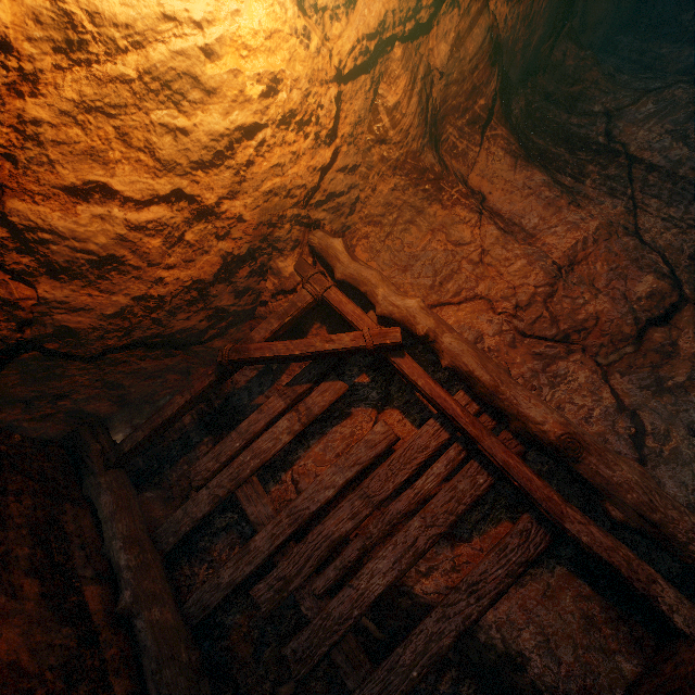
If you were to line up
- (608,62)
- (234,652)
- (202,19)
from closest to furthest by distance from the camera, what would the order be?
(202,19) → (234,652) → (608,62)

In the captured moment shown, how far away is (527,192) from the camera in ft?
14.2

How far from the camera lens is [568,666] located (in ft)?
7.34

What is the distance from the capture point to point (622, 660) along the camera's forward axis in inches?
86.2

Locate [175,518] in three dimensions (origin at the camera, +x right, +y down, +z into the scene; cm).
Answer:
(-166, 165, 336)

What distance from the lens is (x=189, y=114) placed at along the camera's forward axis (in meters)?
2.60

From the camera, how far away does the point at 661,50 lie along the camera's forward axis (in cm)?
537

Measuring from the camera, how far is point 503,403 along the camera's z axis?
288 cm

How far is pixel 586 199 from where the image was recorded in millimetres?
4367

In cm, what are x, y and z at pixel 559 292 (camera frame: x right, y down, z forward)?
(230, -59, 376)

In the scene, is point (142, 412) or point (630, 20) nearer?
point (142, 412)

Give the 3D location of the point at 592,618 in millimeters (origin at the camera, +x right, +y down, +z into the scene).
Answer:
(1675, 1853, 2377)

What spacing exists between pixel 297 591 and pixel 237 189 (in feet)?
11.7

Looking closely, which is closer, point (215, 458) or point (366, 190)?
point (215, 458)

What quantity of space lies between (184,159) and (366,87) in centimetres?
199

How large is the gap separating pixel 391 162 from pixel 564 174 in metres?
2.44

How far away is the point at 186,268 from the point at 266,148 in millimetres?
1357

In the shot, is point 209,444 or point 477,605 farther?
point 209,444

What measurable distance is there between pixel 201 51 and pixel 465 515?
162 inches

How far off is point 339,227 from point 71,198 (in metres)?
2.75

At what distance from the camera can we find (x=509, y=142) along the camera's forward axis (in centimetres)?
436

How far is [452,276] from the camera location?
14.0 ft

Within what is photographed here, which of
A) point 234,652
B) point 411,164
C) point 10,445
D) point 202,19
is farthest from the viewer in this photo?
point 411,164
